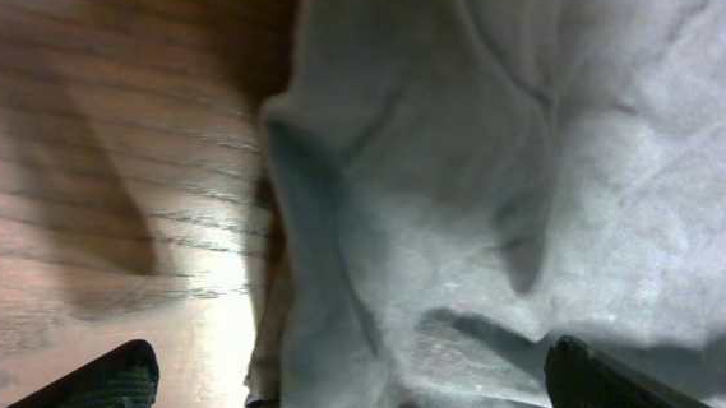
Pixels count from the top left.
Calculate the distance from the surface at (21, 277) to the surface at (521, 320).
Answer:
Approx. 14.3 cm.
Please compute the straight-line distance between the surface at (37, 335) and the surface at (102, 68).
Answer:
Approx. 7.4 cm.
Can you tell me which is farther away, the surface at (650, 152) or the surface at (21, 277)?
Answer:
The surface at (650, 152).
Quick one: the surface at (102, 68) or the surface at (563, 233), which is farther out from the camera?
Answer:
The surface at (563, 233).
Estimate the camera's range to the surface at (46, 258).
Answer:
Approx. 10.0 cm.
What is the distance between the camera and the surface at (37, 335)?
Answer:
Approx. 10.7 cm.
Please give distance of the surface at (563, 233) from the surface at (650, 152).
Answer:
Approx. 3.3 cm.
